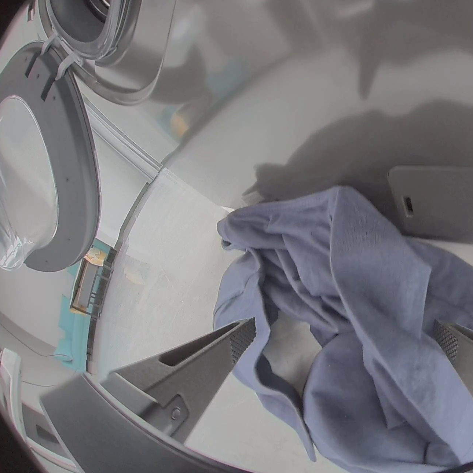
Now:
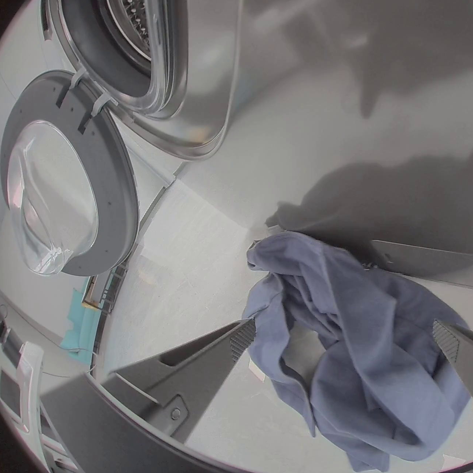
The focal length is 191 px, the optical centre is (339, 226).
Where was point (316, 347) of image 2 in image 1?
[308, 345]
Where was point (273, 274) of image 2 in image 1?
[249, 250]
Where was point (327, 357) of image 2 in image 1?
[325, 358]
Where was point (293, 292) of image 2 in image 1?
[275, 272]
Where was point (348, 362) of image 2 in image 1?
[356, 361]
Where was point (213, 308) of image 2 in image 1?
[188, 302]
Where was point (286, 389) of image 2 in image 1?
[273, 399]
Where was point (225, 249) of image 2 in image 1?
[202, 235]
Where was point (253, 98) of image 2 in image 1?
moved
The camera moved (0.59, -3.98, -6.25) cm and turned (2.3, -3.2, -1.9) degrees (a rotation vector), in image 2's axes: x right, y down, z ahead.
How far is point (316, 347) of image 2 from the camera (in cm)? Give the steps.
Same point in image 1: (308, 345)
Lens distortion: too large to triangulate
Estimated depth ≈ 24.5 cm
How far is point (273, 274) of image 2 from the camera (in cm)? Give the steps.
Same point in image 1: (249, 250)
Lens distortion: too large to triangulate
Estimated depth ≈ 28.4 cm
